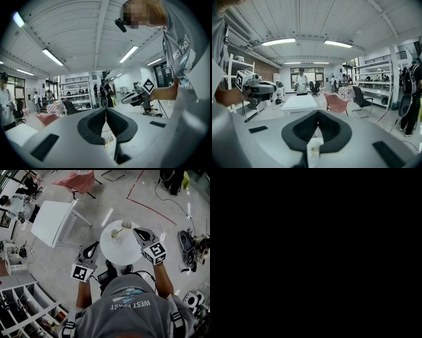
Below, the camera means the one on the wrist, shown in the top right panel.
[request] How far is the point at (324,99) from me, looking through this camera? I need it in metres. Digits only.
[reply] 3.20
[request] For this image, determine the depth of the point at (364,88). I need it in metres. Digits only.
[reply] 2.39
[request] Checking: how far is the point at (346,93) from my camera right now? I need it in metres. Digits only.
[reply] 2.26
[request] How far off is the point at (303,89) from whoever took this picture? I need it in metres. Digits only.
[reply] 1.79
[request] What depth would a depth sensor at the camera report for the point at (284,108)? I need it in metres. Digits only.
[reply] 0.79
